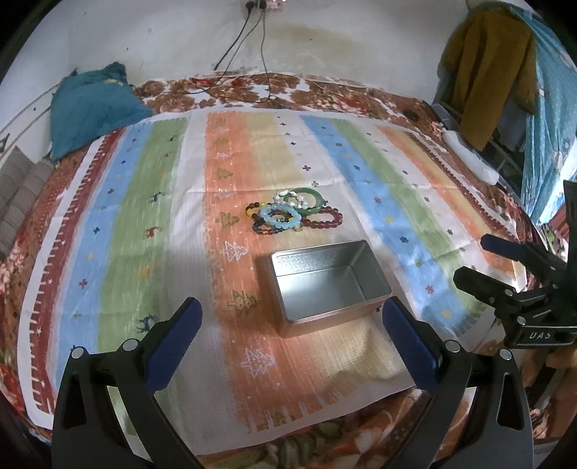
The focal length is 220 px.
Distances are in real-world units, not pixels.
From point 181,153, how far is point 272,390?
520mm

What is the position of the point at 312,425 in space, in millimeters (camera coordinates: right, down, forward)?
(18, 171, 149)

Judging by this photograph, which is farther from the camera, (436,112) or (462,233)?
(436,112)

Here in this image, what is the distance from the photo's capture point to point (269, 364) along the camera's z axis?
23.6cm

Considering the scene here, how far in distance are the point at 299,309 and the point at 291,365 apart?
79 mm

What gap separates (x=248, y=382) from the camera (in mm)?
216

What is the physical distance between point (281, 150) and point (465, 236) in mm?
551

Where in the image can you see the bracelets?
[294, 213]

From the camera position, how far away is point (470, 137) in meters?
0.792

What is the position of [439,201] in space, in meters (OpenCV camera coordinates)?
(0.433, -0.108, 0.547)

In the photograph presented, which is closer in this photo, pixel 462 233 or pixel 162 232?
pixel 162 232

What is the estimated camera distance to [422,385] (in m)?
0.060

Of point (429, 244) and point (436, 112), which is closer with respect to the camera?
point (429, 244)

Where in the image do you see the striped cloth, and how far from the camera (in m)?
(144, 202), 0.357 m

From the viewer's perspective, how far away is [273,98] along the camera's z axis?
755 millimetres

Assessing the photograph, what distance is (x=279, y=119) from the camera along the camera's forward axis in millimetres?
648

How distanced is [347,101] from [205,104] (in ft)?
2.038

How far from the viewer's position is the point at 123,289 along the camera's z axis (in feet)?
0.823

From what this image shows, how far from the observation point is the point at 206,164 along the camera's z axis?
45.1cm
